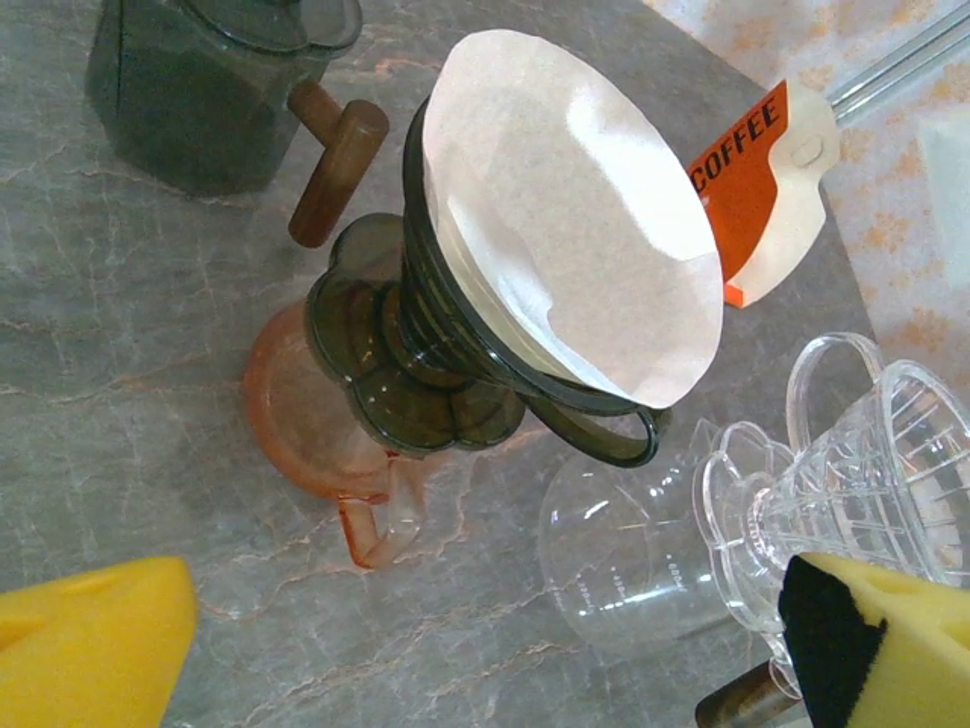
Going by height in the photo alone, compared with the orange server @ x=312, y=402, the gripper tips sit lower.
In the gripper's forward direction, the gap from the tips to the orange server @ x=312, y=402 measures 15 centimeters.
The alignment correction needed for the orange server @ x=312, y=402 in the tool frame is 7 centimeters to the left and 5 centimeters down.
